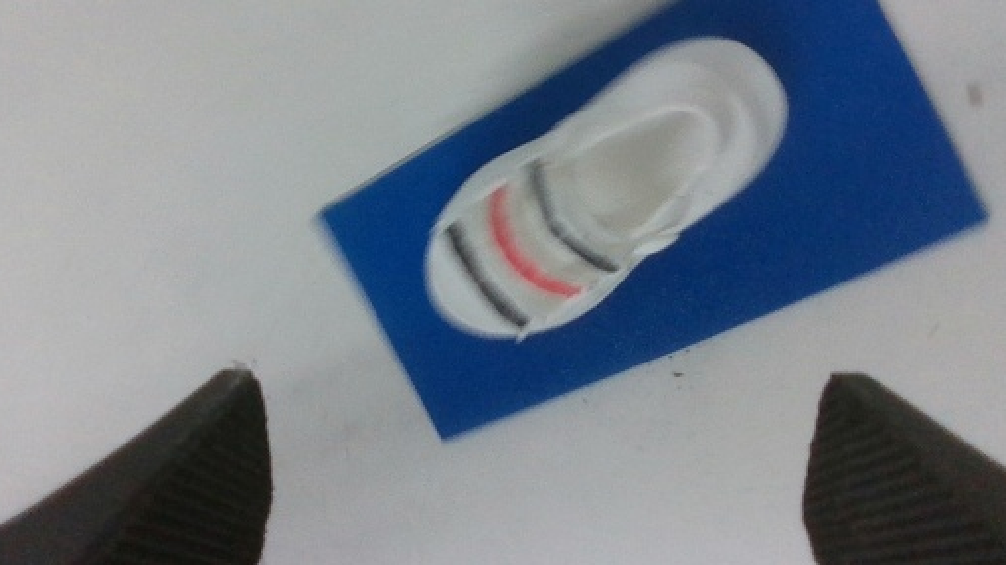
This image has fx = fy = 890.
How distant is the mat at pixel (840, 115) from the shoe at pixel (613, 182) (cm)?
6.9 centimetres
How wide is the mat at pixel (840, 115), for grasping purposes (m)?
0.095 metres
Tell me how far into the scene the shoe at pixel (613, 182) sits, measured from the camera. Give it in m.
0.247 metres
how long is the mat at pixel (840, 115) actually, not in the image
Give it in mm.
188 millimetres
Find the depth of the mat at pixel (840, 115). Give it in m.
0.255 metres
